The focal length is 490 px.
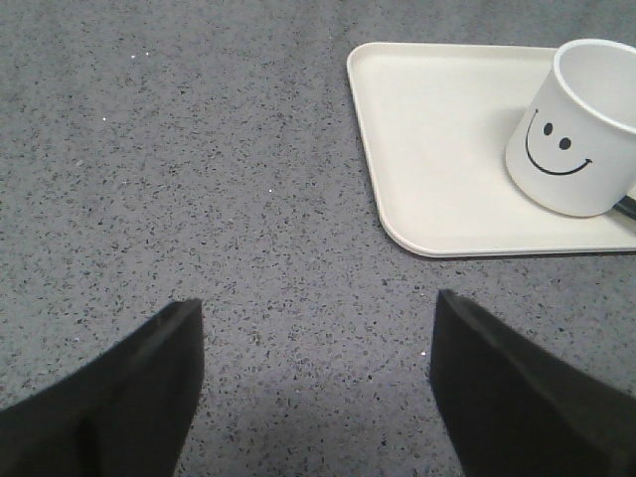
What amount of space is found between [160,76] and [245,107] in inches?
2.97

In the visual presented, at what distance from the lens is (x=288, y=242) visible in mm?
313

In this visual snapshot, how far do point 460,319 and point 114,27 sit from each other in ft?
1.392

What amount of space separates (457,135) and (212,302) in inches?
9.17

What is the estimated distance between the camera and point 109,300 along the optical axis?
0.905 feet

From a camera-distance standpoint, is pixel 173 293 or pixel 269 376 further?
pixel 173 293

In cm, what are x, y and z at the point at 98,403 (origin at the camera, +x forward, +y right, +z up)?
(7.0, -3.2, -2.7)

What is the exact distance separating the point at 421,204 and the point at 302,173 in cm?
8.7

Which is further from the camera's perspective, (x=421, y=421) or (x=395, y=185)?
(x=395, y=185)

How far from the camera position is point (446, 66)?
1.448 ft

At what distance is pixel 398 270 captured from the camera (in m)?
0.309

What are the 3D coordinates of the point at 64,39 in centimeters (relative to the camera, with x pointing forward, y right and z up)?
(40.5, -21.0, 14.6)

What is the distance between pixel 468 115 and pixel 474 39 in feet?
0.391

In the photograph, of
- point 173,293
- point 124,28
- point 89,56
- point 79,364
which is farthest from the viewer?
point 124,28

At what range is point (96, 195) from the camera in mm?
317

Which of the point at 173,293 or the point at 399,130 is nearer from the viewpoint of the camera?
the point at 173,293

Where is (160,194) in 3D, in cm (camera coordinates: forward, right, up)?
(32.3, -10.5, 1.5)

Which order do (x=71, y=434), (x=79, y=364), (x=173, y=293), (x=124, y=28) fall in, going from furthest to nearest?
(x=124, y=28)
(x=173, y=293)
(x=79, y=364)
(x=71, y=434)

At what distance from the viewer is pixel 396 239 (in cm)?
31.4

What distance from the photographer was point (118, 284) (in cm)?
28.2

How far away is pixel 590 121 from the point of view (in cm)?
28.1

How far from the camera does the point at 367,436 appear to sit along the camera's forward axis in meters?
0.249

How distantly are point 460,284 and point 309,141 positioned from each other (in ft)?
0.497
